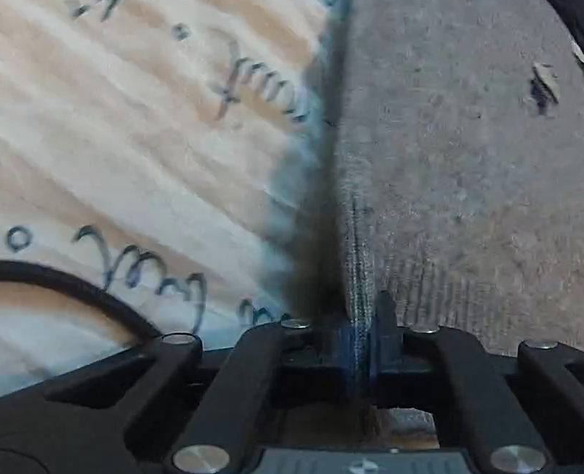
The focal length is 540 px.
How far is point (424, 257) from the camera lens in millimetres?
175

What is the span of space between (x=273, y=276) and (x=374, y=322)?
3.2 cm

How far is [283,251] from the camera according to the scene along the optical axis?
0.145 metres

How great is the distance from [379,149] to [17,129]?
4.42 inches

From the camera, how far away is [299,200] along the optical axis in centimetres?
15.2

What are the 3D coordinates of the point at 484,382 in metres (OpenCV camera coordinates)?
(0.030, 0.024, 0.081)

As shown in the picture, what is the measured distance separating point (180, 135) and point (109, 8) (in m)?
0.038

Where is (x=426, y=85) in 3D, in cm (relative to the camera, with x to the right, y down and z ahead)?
(5.4, -6.1, 20.9)

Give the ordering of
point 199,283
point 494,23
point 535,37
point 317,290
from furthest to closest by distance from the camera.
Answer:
point 535,37
point 494,23
point 317,290
point 199,283

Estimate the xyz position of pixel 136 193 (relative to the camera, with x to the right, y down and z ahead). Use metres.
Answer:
(-0.035, -0.009, 0.119)

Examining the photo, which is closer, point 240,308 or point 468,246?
point 240,308

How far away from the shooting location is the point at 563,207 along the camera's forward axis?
278 mm

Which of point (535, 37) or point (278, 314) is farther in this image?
point (535, 37)

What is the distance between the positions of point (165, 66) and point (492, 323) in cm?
14.6

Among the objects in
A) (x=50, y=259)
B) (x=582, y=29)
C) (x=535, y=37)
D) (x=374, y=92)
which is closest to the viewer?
(x=50, y=259)

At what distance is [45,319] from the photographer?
99mm

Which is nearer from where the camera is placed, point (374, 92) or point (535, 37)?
point (374, 92)

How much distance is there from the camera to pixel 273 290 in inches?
5.51

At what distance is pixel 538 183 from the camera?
10.28 inches

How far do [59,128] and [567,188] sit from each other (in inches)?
11.16

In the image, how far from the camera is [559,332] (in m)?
0.229

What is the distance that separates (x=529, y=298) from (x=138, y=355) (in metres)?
0.179

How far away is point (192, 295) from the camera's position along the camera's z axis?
0.124 metres
